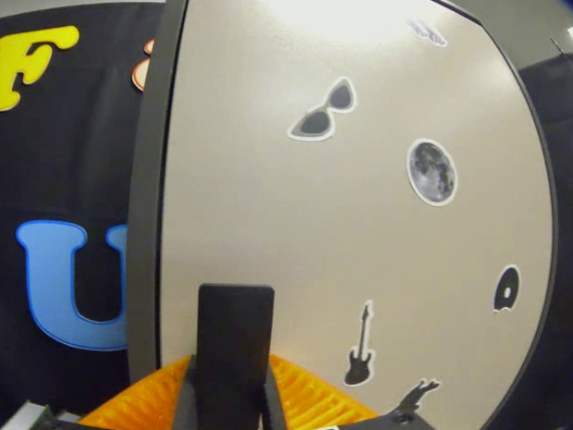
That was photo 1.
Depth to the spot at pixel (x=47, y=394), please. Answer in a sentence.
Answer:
The image puts the spot at pixel (x=47, y=394) at a depth of 36.4 centimetres.
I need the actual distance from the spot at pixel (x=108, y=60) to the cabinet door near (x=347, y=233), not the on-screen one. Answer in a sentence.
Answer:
Going straight from the spot at pixel (x=108, y=60) to the cabinet door near (x=347, y=233) covers 67.9 centimetres.
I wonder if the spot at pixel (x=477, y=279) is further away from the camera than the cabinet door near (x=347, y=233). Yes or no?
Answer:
yes
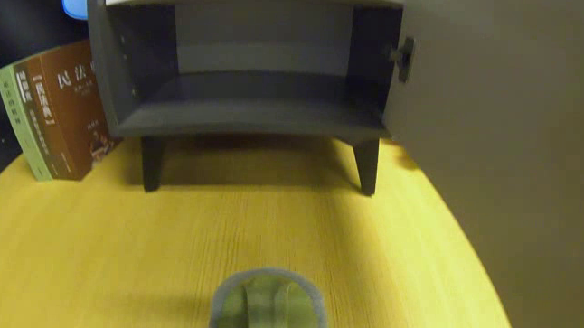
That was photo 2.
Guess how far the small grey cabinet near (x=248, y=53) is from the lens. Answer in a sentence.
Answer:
Seen from the camera, the small grey cabinet near (x=248, y=53) lies at a depth of 53.9 centimetres.
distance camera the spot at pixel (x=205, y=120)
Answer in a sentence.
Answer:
The spot at pixel (x=205, y=120) is at a depth of 31.6 centimetres.
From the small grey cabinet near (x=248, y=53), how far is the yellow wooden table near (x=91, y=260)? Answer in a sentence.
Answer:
Going straight from the small grey cabinet near (x=248, y=53) to the yellow wooden table near (x=91, y=260) covers 48.3 centimetres.
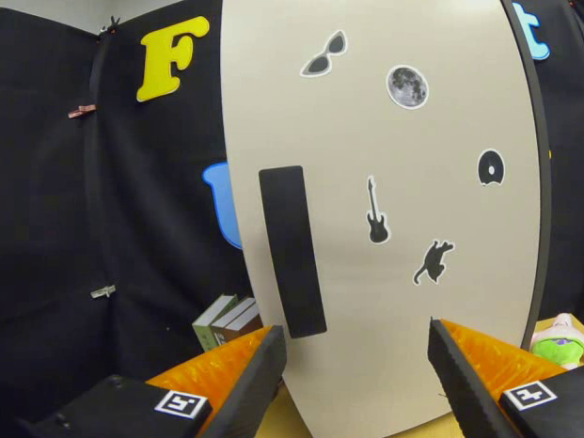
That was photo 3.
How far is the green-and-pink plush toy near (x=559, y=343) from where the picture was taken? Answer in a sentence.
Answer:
The green-and-pink plush toy near (x=559, y=343) sits 40.5 centimetres from the camera.
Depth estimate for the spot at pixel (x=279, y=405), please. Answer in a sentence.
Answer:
The distance from the camera to the spot at pixel (x=279, y=405) is 53.9 centimetres.
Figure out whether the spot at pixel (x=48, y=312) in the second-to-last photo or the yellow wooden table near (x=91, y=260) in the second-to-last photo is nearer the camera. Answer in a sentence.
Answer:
Between the yellow wooden table near (x=91, y=260) in the second-to-last photo and the spot at pixel (x=48, y=312) in the second-to-last photo, the lens is nearest to the spot at pixel (x=48, y=312) in the second-to-last photo.
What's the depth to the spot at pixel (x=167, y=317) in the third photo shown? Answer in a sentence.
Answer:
The estimated depth of the spot at pixel (x=167, y=317) in the third photo shown from the camera is 86.8 centimetres.
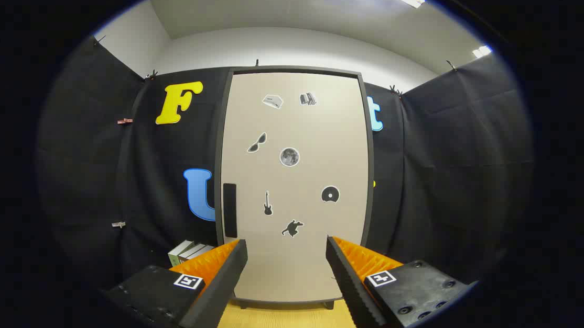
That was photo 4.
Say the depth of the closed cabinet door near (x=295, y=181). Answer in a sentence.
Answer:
From the viewpoint of this photo, the closed cabinet door near (x=295, y=181) is 36.6 centimetres away.
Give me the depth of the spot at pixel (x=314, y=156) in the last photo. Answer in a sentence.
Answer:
Relative to the camera, the spot at pixel (x=314, y=156) in the last photo sits at a depth of 37.3 centimetres.
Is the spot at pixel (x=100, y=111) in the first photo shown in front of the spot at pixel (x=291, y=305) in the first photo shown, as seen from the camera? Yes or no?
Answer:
no
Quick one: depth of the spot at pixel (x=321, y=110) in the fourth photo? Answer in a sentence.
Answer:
The scene depth at the spot at pixel (x=321, y=110) in the fourth photo is 38.3 centimetres.
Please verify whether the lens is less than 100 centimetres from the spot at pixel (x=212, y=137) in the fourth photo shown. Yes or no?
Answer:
yes
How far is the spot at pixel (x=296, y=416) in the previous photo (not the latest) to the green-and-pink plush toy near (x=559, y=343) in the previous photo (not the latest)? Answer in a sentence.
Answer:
The spot at pixel (x=296, y=416) in the previous photo (not the latest) and the green-and-pink plush toy near (x=559, y=343) in the previous photo (not the latest) are 56.9 centimetres apart.
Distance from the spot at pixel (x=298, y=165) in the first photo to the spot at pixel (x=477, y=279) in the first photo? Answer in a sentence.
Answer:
The distance from the spot at pixel (x=477, y=279) in the first photo to the spot at pixel (x=298, y=165) in the first photo is 14.6 centimetres.
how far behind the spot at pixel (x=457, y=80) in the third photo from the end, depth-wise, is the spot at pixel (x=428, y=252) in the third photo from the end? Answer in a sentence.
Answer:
With the spot at pixel (x=457, y=80) in the third photo from the end set to zero depth, the spot at pixel (x=428, y=252) in the third photo from the end sits at 9.6 centimetres.
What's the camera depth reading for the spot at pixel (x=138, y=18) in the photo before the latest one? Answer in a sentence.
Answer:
From the lens, the spot at pixel (x=138, y=18) in the photo before the latest one is about 76.9 centimetres away.
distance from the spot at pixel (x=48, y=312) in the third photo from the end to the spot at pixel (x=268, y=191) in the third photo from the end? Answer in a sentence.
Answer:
The spot at pixel (x=48, y=312) in the third photo from the end and the spot at pixel (x=268, y=191) in the third photo from the end sit about 30.5 centimetres from each other.
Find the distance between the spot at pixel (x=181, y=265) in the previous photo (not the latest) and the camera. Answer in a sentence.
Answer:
The scene depth at the spot at pixel (x=181, y=265) in the previous photo (not the latest) is 83.6 centimetres.
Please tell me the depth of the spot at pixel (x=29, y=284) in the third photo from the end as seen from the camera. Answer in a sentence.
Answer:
Measured from the camera, the spot at pixel (x=29, y=284) in the third photo from the end is 20.8 centimetres away.
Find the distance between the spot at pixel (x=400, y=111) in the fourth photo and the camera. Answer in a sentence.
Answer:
The spot at pixel (x=400, y=111) in the fourth photo appears at a camera distance of 96.0 centimetres.
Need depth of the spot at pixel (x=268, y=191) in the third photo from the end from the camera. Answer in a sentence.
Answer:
The z-distance from the camera to the spot at pixel (x=268, y=191) in the third photo from the end is 36.4 centimetres.
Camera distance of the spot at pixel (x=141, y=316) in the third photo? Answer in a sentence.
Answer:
Looking through the camera, the spot at pixel (x=141, y=316) in the third photo is about 84.7 centimetres away.
